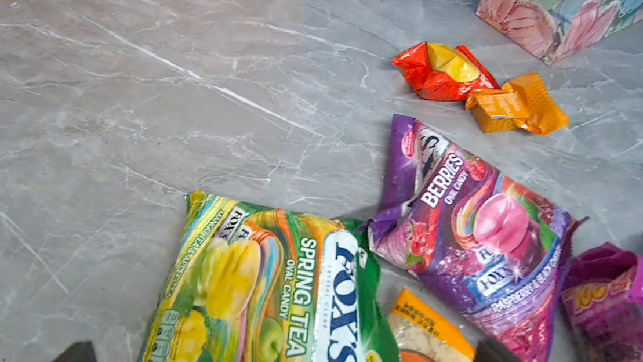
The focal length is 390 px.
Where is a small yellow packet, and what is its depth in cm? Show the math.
Position in the image: (510, 107)
Edges: (478, 123), (551, 99)
Apparent size = √((551 − 478)² + (123 − 99)²) = 77 px
True size ≈ 6.9 cm
Distance from the camera = focal length × true size ÷ apparent size = 390 × 6.9 ÷ 77 = 34.9 cm
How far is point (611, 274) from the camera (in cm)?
25.8
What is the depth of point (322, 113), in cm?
39.2
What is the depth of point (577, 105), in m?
0.403
